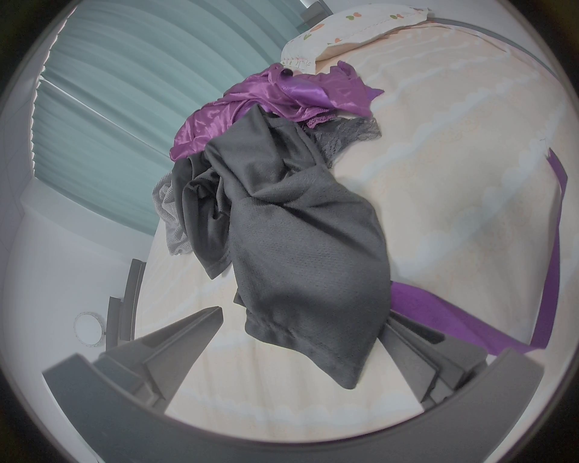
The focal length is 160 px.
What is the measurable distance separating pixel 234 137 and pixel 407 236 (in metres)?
0.194

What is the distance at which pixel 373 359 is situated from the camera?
69mm

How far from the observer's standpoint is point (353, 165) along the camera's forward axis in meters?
0.127

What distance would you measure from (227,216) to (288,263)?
0.125 metres

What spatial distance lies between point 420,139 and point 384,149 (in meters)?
0.033

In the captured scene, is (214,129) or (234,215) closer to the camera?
(234,215)

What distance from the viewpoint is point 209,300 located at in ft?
0.628

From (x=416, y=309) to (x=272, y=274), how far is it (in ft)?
0.300

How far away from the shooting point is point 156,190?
0.242m

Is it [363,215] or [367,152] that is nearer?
[363,215]

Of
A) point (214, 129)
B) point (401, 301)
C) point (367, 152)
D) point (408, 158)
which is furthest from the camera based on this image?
point (214, 129)

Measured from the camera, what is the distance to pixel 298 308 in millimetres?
93

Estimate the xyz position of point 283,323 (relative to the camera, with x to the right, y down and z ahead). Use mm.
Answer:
(-4, 63, 98)

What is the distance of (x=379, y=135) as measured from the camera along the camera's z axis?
4.68 inches

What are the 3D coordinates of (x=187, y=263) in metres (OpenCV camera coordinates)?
(-0.211, 0.066, 0.287)

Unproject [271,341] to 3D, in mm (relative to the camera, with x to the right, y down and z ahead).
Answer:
(-13, 80, 98)

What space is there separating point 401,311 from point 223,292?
0.593ft

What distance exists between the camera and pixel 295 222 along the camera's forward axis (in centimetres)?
10.9

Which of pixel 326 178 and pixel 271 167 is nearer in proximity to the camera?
pixel 326 178

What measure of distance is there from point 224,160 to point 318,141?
0.358 ft

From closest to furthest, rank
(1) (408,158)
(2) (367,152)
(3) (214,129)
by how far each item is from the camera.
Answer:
(1) (408,158), (2) (367,152), (3) (214,129)

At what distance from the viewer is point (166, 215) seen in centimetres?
24.4

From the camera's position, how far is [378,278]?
78 mm
